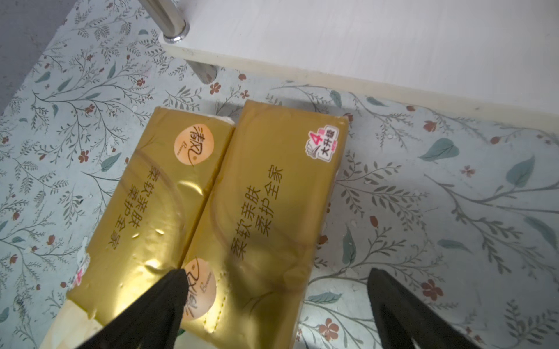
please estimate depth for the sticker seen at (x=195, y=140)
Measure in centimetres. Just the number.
15.4
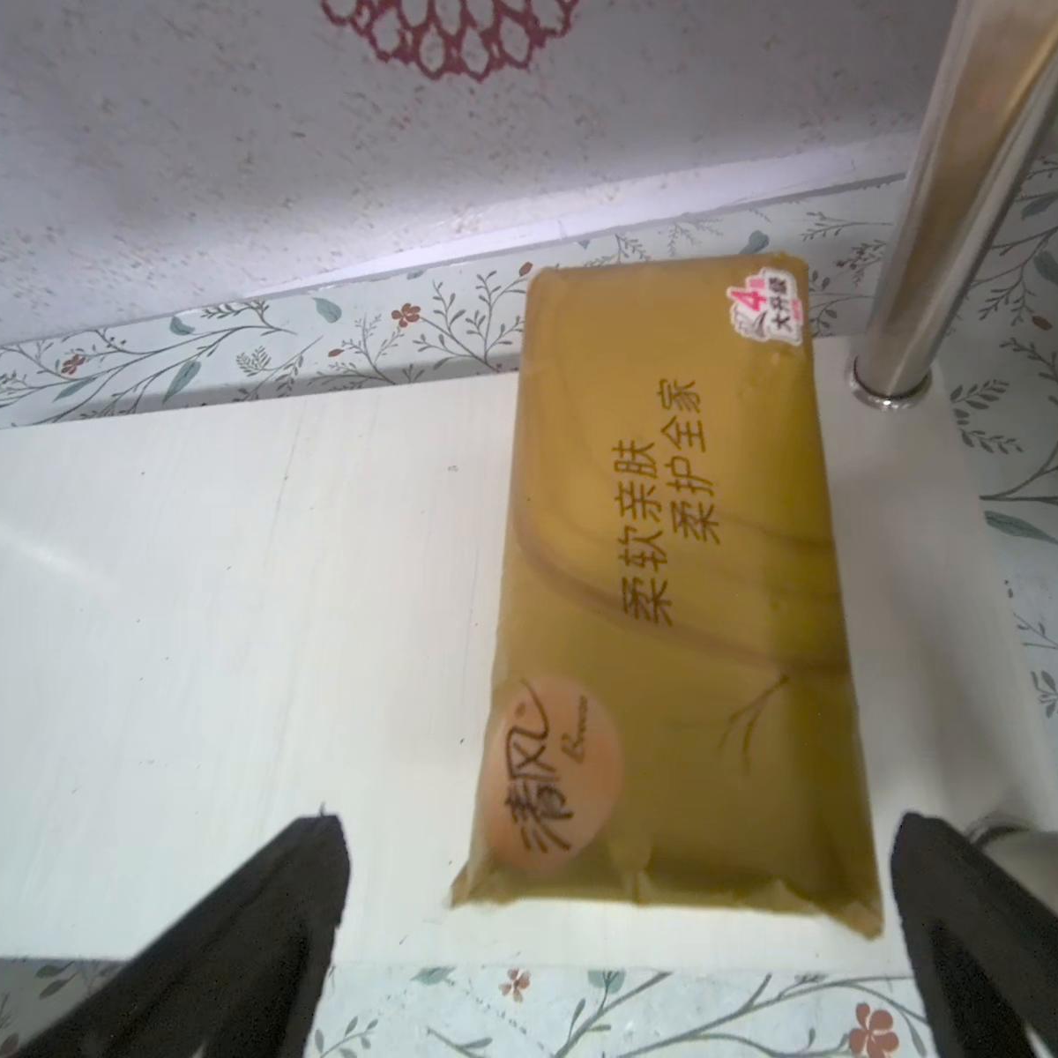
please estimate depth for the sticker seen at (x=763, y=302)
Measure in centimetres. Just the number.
15.7
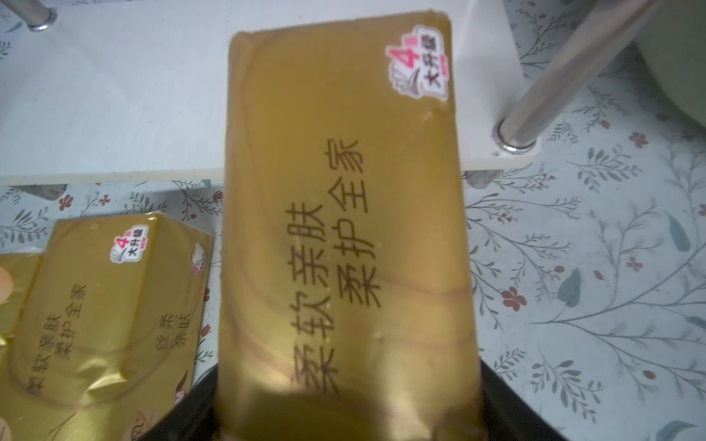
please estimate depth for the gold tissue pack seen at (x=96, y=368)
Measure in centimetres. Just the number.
14.8
